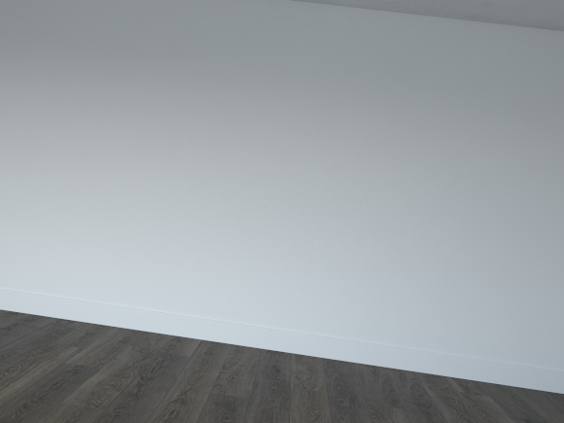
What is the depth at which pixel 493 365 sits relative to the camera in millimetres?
7934

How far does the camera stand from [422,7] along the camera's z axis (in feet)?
25.0

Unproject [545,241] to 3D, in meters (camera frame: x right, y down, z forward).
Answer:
(2.35, 0.26, 7.93)

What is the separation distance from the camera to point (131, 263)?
8.01m

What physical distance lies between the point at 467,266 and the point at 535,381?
45.7 inches

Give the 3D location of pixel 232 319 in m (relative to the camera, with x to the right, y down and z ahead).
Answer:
(-0.45, 0.99, 7.99)

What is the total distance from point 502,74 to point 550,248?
1624 mm

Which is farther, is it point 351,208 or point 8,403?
point 351,208

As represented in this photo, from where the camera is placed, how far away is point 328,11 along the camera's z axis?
7.94 meters

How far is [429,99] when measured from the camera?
7931 mm

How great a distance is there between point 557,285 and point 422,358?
1369 millimetres

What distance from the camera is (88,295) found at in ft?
26.3

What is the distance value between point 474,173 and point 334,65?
1605mm

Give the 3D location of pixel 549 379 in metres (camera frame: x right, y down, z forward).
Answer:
(2.37, 1.48, 7.93)

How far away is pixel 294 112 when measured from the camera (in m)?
7.95

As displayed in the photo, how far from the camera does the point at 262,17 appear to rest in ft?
26.1

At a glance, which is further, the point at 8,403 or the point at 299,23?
the point at 299,23

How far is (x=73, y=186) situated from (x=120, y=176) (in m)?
0.45

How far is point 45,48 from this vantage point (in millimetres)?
7992

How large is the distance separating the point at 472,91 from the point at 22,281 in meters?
4.52
